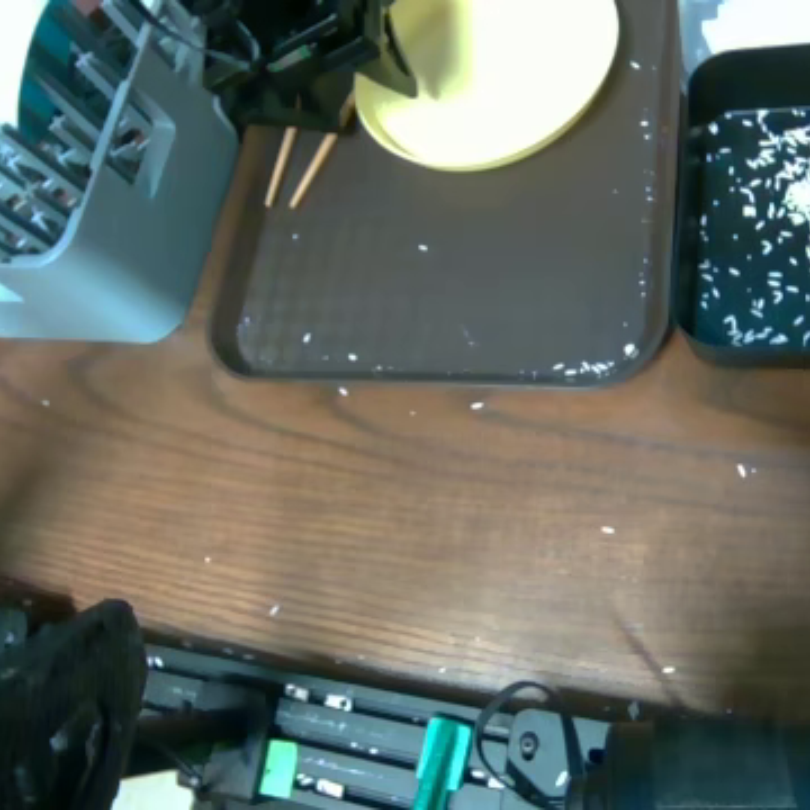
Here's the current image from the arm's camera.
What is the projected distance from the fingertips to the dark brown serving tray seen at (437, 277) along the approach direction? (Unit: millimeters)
About 378 millimeters.
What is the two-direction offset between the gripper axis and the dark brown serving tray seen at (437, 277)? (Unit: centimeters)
You'd move 3.7 centimeters to the left and 4.9 centimeters down.
